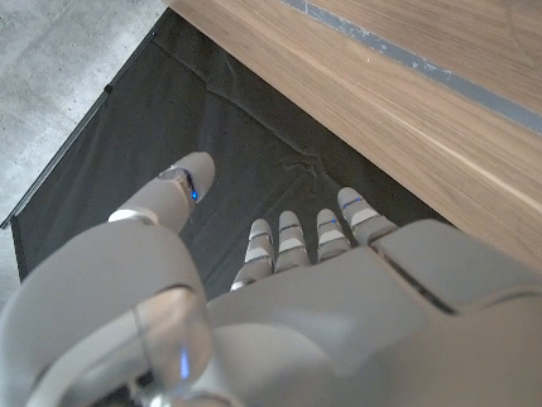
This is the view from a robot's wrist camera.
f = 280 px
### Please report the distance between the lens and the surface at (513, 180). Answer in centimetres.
31.0 cm.

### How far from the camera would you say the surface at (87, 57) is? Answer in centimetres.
88.9 cm.

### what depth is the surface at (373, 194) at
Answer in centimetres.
52.9 cm.

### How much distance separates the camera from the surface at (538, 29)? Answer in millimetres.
197 mm.

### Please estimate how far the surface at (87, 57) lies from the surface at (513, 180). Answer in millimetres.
1122 mm.

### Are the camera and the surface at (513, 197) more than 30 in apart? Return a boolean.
False

